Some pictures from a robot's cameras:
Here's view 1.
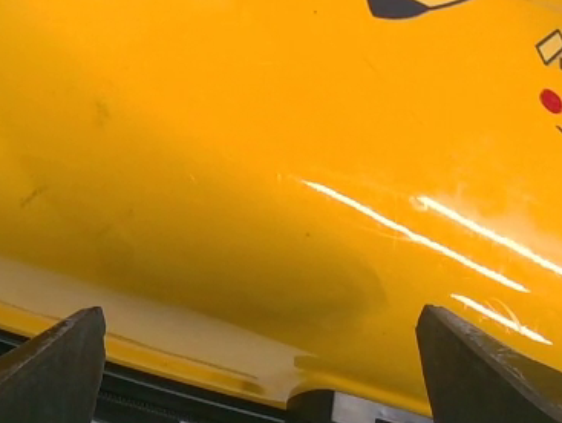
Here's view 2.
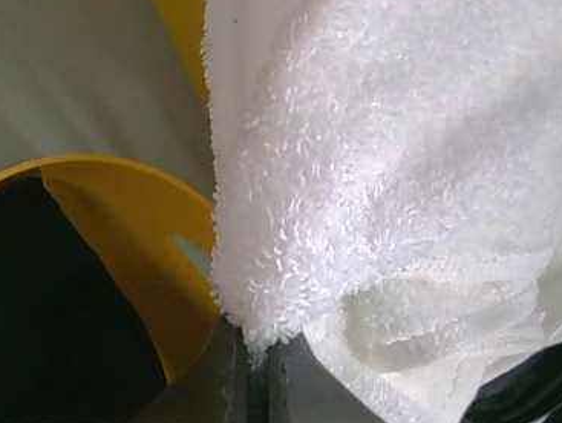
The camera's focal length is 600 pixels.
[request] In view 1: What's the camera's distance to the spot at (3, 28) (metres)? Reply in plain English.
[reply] The camera is 0.141 metres from the spot at (3, 28).
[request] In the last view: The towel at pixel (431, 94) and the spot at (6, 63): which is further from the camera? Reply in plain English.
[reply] Looks like the spot at (6, 63).
